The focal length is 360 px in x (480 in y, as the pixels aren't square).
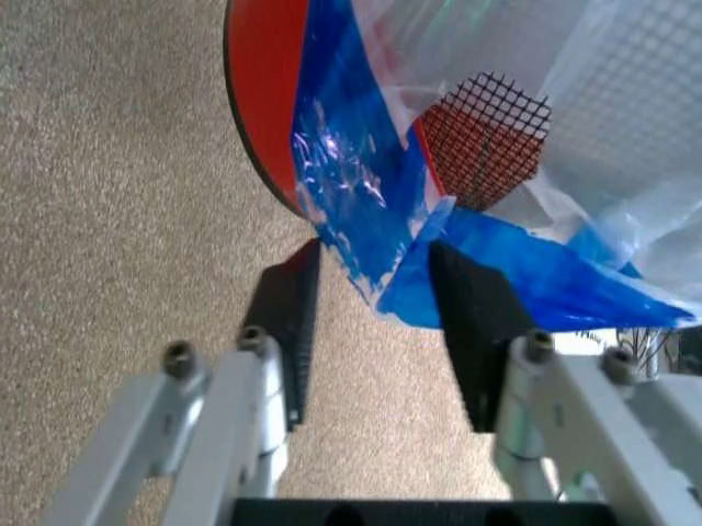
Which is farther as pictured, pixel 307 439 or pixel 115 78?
pixel 307 439

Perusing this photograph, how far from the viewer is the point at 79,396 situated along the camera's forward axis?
0.264 meters

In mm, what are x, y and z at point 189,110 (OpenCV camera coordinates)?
(-147, -110, 331)

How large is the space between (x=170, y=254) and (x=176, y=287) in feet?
0.073

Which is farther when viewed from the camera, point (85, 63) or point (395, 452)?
point (395, 452)

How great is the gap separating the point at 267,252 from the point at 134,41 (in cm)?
18.3

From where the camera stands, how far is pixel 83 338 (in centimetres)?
26.8

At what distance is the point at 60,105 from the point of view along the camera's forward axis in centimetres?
26.8

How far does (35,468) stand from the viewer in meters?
0.245

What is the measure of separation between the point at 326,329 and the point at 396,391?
0.146 m

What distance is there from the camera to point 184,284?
1.053 feet

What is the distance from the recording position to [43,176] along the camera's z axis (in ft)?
0.847

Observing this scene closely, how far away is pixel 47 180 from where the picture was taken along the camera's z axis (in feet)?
0.851

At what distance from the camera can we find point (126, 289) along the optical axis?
0.948 ft

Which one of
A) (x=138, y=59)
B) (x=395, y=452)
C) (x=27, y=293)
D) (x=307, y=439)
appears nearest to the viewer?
(x=27, y=293)

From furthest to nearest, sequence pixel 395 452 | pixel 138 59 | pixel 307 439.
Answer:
pixel 395 452 → pixel 307 439 → pixel 138 59

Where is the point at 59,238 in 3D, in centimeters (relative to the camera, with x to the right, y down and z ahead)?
(-21.3, -1.6, 26.2)

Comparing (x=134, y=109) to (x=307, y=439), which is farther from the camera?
(x=307, y=439)

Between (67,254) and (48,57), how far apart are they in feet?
0.367

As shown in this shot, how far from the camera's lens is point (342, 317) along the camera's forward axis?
1.474 ft

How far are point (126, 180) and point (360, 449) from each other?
0.343 meters

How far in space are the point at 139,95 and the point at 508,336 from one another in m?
0.330

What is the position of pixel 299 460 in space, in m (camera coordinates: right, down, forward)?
(-0.052, 0.160, 0.391)
